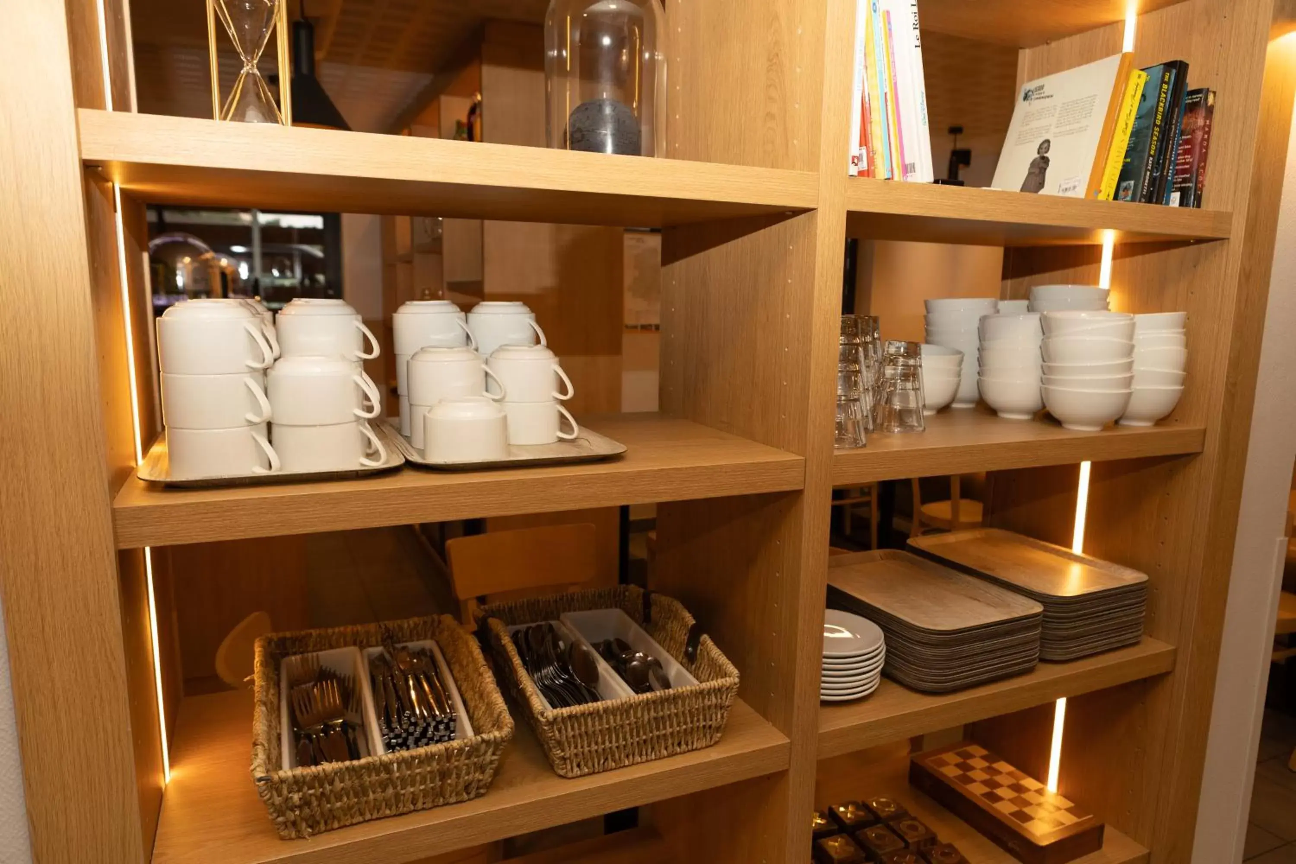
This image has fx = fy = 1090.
Could you tell me whether the book @ (1064,130) would fit into a gap 0.09 m wide?
A: Yes B: No
B: No
which is bigger between the book @ (1064,130) and the yellow book @ (1121,134)
A: the yellow book B: the book
B: the book
What's the distance between the book @ (1064,130) and the wicker basket @ (624,715)?
A: 0.9 m B: 1.7 m
A: 0.9 m
